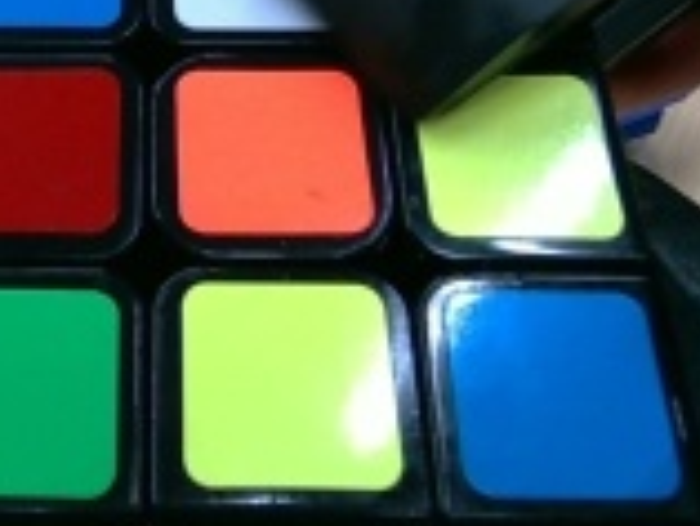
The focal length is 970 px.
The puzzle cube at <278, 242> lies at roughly 75 millimeters from the camera.
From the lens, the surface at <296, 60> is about 80 millimeters away.
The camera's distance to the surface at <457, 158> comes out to 80 millimeters.
